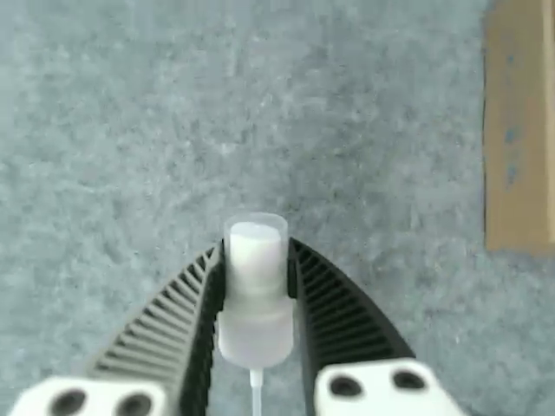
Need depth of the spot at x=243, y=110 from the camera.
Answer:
approximately 22.0 centimetres
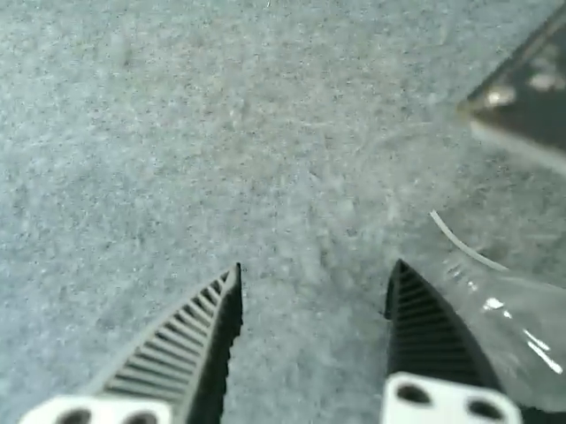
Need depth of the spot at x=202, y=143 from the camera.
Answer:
approximately 23.1 centimetres
